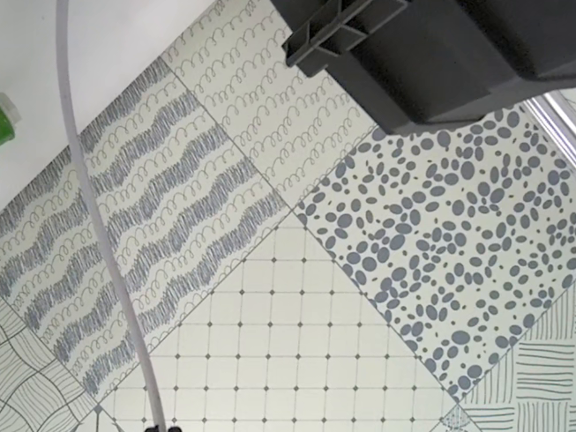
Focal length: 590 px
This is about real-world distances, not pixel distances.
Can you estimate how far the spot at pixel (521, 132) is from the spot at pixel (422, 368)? 324 mm
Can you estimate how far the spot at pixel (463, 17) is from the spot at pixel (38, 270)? 622 mm
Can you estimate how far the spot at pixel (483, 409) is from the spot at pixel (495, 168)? 306 mm
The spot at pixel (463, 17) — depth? 244 mm
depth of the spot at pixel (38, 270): 713 mm
